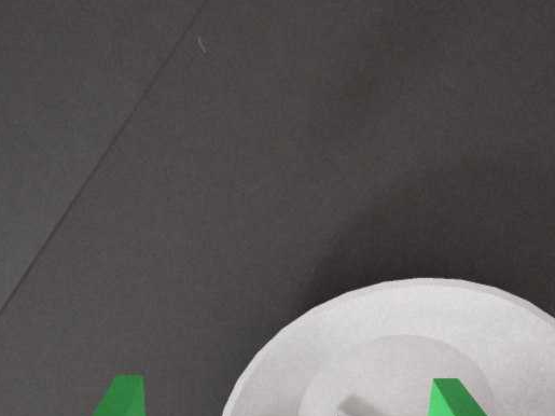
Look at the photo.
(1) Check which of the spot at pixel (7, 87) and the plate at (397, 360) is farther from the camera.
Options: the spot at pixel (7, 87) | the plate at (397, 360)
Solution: the spot at pixel (7, 87)
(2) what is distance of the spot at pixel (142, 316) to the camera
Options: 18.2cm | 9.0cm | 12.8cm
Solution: 18.2cm
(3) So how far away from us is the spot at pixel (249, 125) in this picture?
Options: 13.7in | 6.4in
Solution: 6.4in
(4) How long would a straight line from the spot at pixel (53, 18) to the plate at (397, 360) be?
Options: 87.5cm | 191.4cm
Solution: 87.5cm
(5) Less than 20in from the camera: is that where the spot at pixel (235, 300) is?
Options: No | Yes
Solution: Yes
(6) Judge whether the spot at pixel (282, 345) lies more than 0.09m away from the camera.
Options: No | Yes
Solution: Yes
